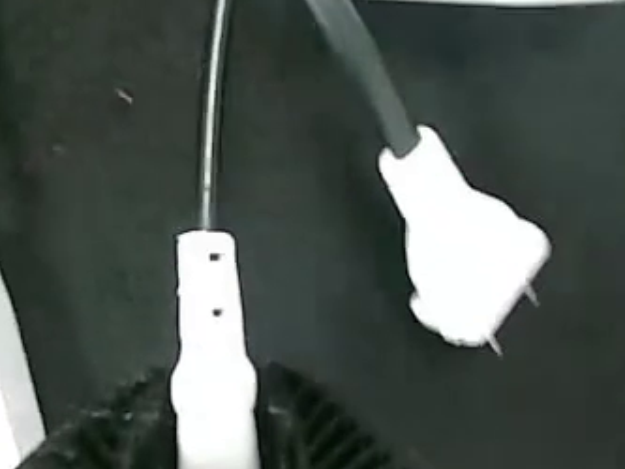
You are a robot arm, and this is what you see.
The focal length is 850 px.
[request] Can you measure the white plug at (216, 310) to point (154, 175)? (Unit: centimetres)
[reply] 3.6
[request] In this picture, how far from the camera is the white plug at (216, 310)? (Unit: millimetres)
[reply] 126
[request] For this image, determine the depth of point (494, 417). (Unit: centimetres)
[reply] 17.6
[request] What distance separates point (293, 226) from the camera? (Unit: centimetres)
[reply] 15.7
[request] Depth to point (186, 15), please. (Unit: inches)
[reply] 5.6
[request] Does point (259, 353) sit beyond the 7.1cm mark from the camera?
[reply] Yes
